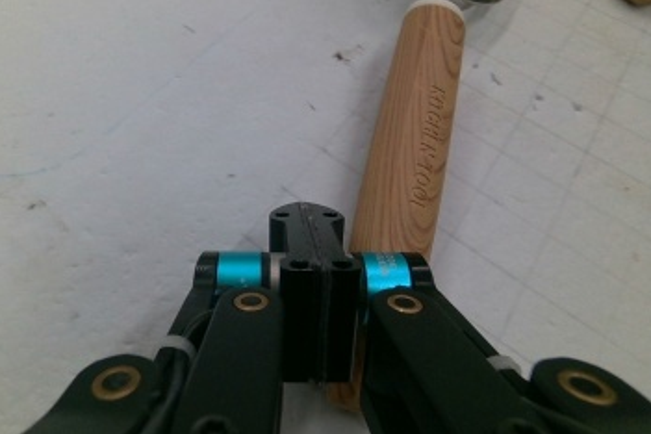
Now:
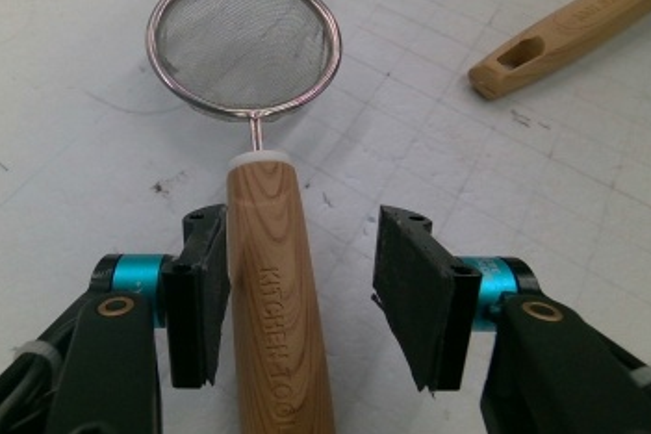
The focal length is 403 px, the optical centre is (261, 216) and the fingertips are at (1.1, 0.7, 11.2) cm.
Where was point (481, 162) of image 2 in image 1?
[635, 58]
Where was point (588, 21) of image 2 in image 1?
out of view
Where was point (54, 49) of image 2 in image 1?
out of view
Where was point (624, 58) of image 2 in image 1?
out of view
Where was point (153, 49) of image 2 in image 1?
out of view
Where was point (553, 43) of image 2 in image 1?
out of view
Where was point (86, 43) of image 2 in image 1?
out of view
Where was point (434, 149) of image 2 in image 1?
[589, 45]
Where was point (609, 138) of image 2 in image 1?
out of view
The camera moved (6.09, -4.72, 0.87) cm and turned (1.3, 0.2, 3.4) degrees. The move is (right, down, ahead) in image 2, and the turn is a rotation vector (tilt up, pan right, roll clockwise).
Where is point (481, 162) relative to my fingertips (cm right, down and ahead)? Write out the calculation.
Same point in image 1: (635, 58)
Lens distortion: small
With the camera's turn undone = (635, 58) rotated by (-1.3, -0.2, -3.4) degrees = (619, 47)
Shift in x = 619 - 481 = 138 px
Pixels from centre = 619 - 261 = 358 px
Depth = (focal length * move right - pixels from centre * move ahead) / shift = (403 * 6.09 - 358 * 0.87) / 138 = (2454.27 - 311.46) / 138 = 2142.81 / 138 = 15.5 cm
Right of the camera = (x - centre x) * depth / focal length = (481 - 261) * 15.5 / 403 = 8.5 cm
Down from the camera = (y - centre y) * depth / focal length = (162 - 216) * 15.5 / 403 = -2.1 cm
Offset = (right, down, depth) - fingertips = (8.5, -2.1, 15.5) - (1.1, 0.7, 11.2) = (7.4, -2.8, 4.3) cm
Between the fingers? no
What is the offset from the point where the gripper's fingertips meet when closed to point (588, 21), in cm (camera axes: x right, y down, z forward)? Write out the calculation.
Same point in image 1: out of view, so can't triangulate
Estimated depth ~ 16.6 cm
Right of the camera = (x - centre x) * depth / focal length = (588 - 261) * 16.6 / 403 = 13.5 cm
Down from the camera = (y - centre y) * depth / focal length = (21 - 216) * 16.6 / 403 = -8.0 cm
Offset = (right, down, depth) - fingertips = (13.5, -8.0, 16.6) - (1.1, 0.7, 11.2) = (12.4, -8.7, 5.4) cm
Between the fingers? no
